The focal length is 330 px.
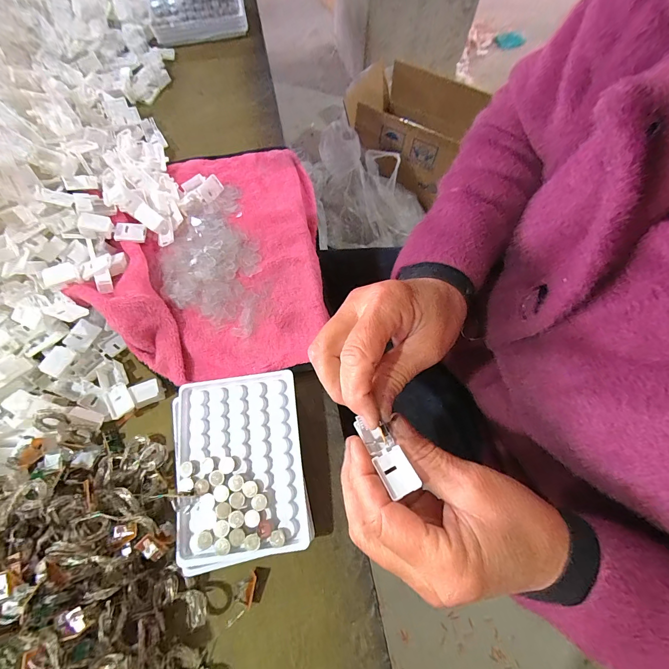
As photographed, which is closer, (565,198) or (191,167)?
(565,198)

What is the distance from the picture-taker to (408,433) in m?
0.213

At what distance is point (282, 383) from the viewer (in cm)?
27.4

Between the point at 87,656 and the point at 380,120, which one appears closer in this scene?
the point at 87,656

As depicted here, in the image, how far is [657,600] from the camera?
0.562ft

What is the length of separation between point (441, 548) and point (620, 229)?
187 mm

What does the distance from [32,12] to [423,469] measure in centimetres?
65.0

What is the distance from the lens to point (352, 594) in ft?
0.795

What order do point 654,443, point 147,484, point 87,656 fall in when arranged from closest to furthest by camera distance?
1. point 654,443
2. point 87,656
3. point 147,484

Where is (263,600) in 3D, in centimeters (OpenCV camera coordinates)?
(-5.2, 19.5, 24.2)

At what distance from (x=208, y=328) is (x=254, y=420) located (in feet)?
0.344

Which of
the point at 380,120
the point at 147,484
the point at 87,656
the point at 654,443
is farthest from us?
the point at 380,120

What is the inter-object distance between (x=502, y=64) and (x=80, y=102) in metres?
2.149

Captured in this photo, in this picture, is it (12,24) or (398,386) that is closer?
(398,386)

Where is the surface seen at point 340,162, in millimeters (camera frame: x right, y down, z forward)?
(19, -573, 1101)

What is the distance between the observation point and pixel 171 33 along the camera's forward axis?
18.02 inches

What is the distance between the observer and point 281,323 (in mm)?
317

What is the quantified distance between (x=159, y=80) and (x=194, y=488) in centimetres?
50.0

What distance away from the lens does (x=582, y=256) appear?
0.185 meters

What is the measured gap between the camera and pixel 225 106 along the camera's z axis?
17.22 inches

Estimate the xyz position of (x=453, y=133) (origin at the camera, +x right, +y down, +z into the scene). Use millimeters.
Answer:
(455, -769, 1265)

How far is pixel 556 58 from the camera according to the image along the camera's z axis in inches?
9.84

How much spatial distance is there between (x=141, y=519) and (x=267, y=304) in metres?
0.199
